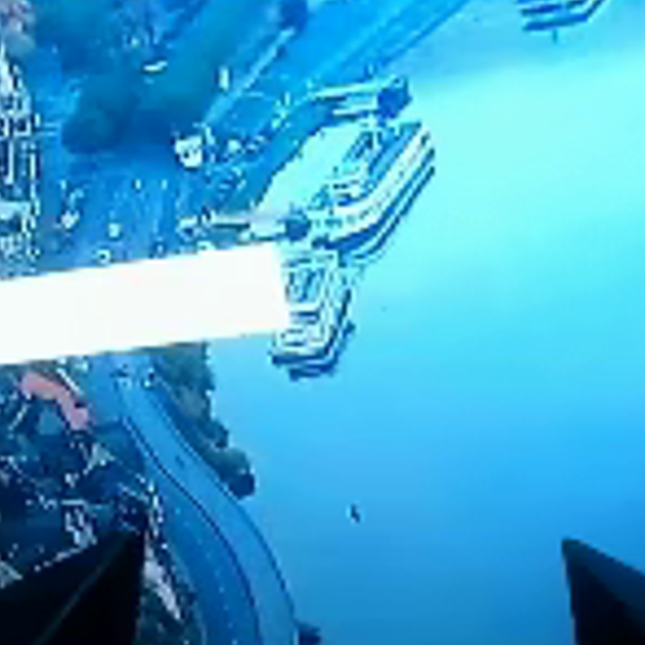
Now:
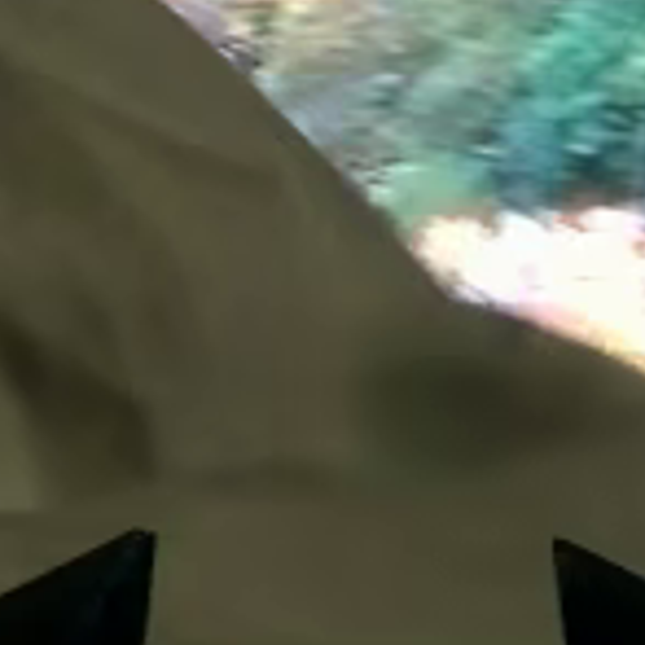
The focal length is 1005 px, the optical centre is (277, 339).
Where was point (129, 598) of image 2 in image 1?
on the gripper
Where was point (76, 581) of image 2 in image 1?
on the gripper
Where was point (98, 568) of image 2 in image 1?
on the gripper
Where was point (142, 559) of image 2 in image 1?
on the gripper
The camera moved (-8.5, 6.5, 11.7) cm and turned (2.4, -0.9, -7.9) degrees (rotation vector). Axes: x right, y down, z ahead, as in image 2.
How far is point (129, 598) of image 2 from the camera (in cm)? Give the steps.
In image 1: it moves with the camera, so can't triangulate
Estimated depth ≈ 15.0 cm
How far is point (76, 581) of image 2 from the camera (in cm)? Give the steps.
In image 1: it moves with the camera, so can't triangulate
Estimated depth ≈ 13.7 cm
